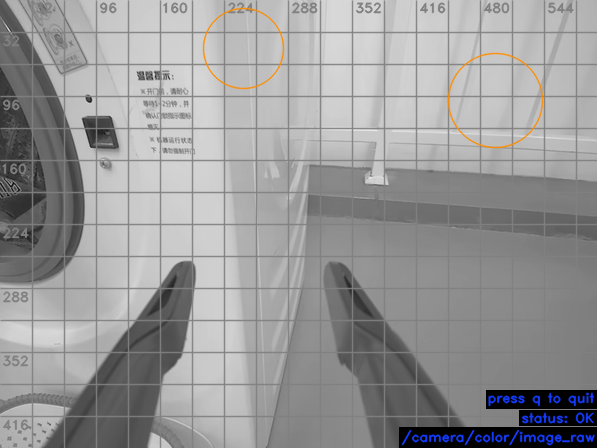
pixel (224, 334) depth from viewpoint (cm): 27.0
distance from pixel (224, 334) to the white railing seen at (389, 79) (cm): 95.8
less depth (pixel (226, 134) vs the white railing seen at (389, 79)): pixel (226, 134)
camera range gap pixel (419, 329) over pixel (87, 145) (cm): 47.7
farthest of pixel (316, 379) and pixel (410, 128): pixel (410, 128)
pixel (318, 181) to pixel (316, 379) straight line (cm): 73.3
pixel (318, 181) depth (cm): 117.3
